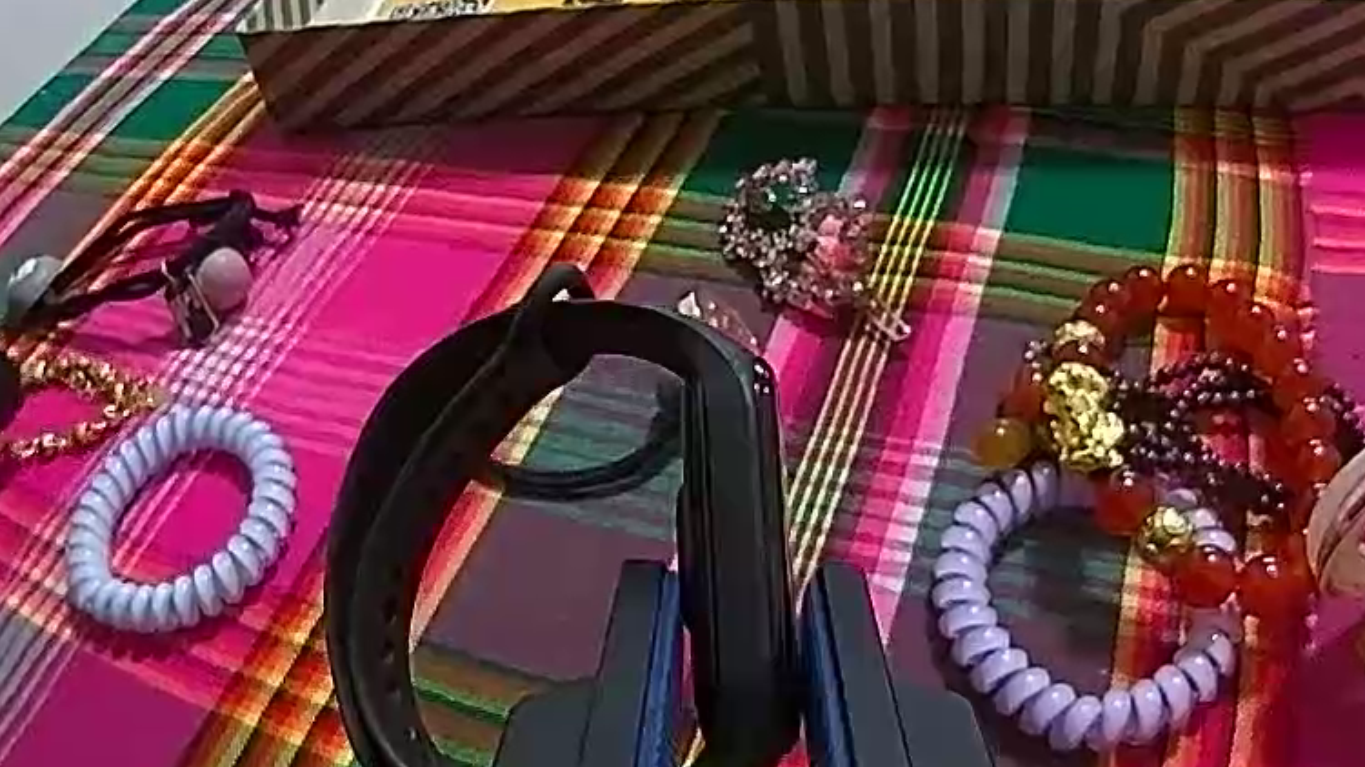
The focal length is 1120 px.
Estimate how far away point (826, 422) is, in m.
0.21
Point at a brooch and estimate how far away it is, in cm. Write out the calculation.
Pixel: (795, 237)
Edge pixels: (744, 279), (870, 244)
Size in pixels = √((870 − 744)² + (279 − 244)²) = 131 px
True size ≈ 2.9 cm
Depth = focal length × true size ÷ size in pixels = 1120 × 2.9 ÷ 131 = 24.8 cm
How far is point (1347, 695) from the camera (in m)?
0.15
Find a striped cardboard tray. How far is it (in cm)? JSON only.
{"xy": [866, 55], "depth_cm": 26.7}
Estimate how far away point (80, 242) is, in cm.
28.9
